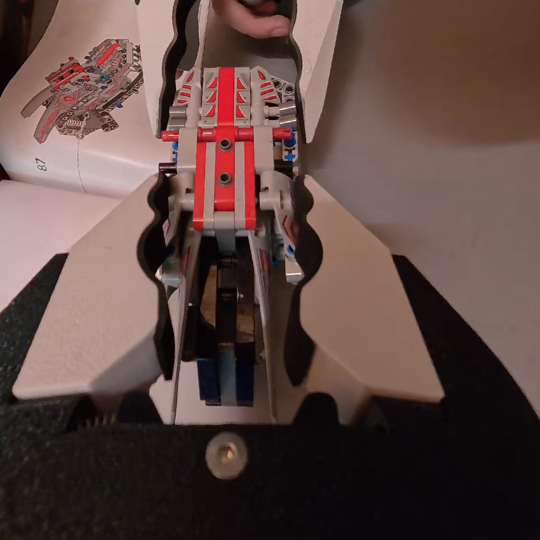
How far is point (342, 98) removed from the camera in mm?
238

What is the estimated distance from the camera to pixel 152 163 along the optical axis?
211 mm

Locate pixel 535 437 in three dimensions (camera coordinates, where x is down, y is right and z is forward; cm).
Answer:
(2.5, 4.2, 6.6)

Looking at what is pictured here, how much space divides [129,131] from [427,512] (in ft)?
0.764

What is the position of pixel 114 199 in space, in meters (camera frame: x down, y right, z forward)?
(-0.049, -0.106, 0.218)

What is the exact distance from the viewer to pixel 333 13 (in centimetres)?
14.4

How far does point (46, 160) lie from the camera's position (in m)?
0.200

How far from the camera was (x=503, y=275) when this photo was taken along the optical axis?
22.7 cm

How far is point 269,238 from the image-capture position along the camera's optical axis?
0.151m

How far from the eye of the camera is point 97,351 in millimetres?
69

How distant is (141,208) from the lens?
106 mm

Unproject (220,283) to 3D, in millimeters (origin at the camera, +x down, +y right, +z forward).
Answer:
(4, -23, 152)

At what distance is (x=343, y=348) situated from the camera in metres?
0.075

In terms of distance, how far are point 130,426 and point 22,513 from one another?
0.016 metres
